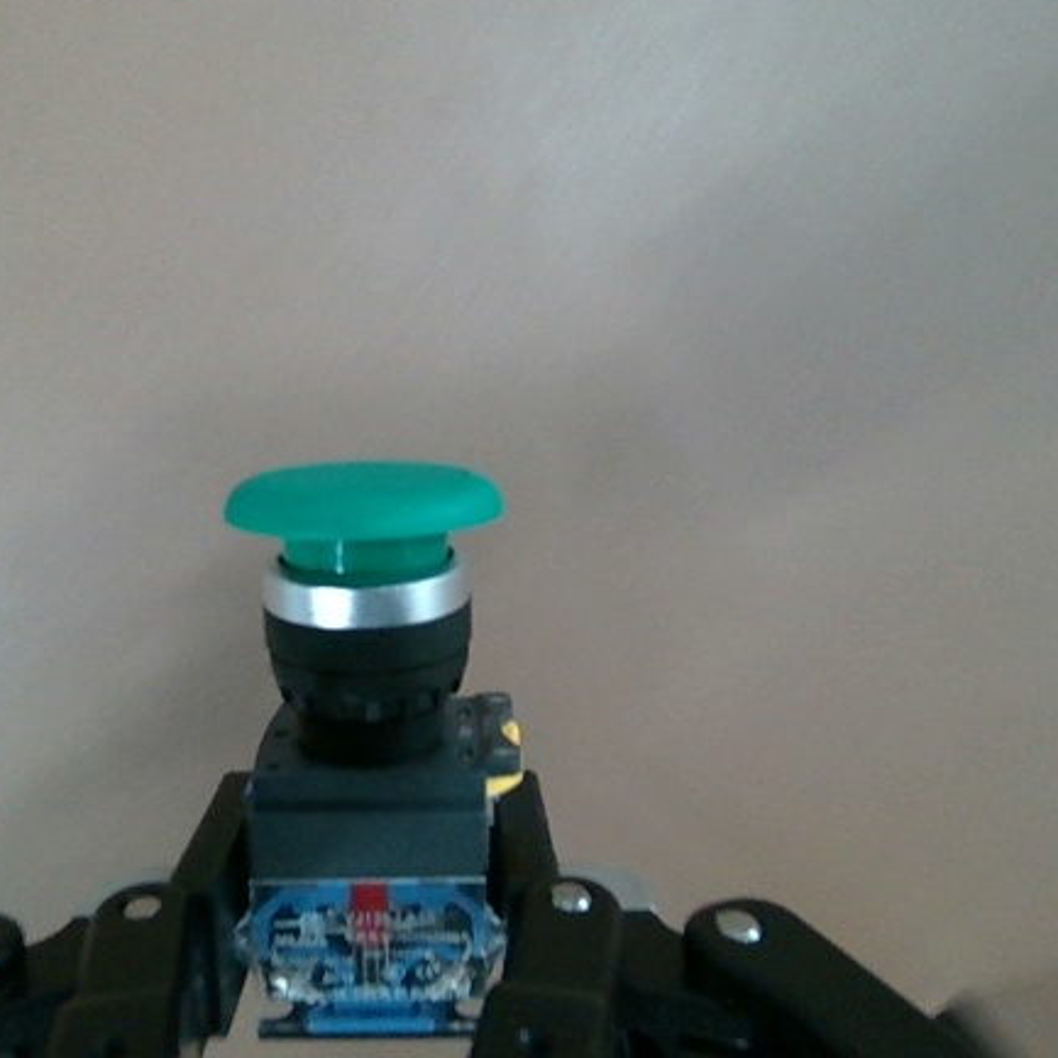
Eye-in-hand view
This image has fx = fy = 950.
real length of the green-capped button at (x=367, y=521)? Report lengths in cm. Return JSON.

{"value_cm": 4}

